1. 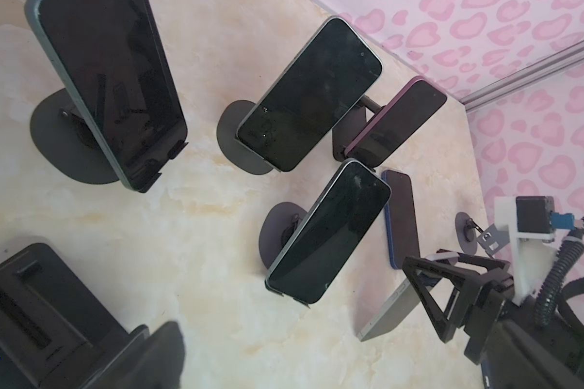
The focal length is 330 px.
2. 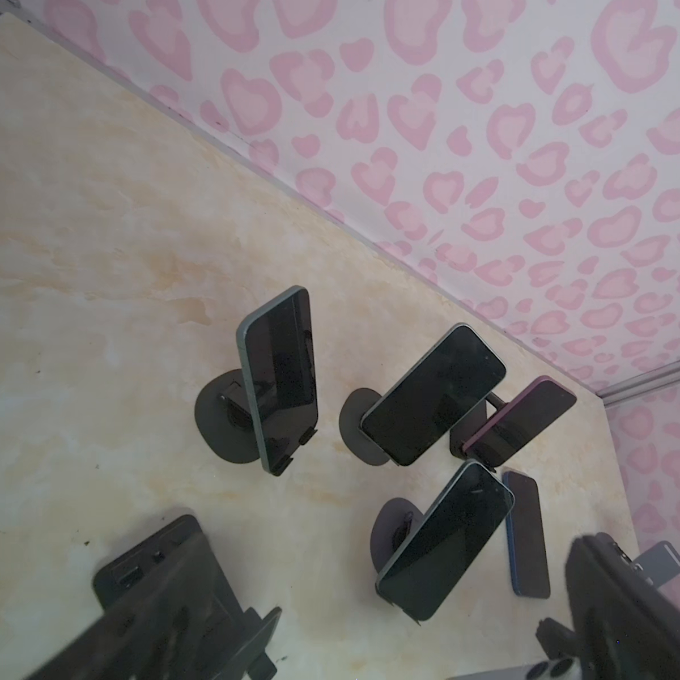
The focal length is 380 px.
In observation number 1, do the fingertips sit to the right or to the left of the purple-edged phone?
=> Left
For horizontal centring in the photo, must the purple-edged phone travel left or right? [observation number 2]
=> Left
